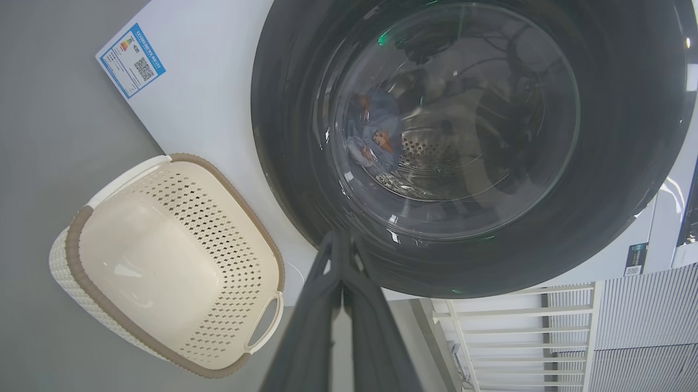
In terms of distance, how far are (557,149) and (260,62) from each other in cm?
34.4

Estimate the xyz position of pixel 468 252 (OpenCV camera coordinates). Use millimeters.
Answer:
(167, 89, 371)

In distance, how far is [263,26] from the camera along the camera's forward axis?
29.7 centimetres

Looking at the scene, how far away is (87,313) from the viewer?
1.015ft

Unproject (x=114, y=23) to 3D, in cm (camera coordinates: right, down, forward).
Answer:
(-36.0, -25.7, 38.5)

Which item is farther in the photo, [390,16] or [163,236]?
[163,236]

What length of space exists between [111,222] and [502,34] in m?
0.545

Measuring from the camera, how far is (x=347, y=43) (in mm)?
284

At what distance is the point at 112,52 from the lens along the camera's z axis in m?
0.354

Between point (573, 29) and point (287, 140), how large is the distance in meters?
0.308

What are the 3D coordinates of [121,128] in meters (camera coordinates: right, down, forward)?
(-0.351, -0.095, 0.398)

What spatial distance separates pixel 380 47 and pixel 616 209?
31.9 cm

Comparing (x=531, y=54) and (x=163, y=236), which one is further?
(x=163, y=236)

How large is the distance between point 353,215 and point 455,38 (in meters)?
0.252

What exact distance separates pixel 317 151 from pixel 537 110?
0.854 feet

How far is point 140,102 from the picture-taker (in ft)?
1.270

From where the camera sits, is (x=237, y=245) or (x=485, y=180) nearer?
(x=485, y=180)

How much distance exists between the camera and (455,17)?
0.270 meters

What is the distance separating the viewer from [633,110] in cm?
22.8

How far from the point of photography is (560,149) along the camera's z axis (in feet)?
0.952

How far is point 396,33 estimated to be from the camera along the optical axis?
0.290 m
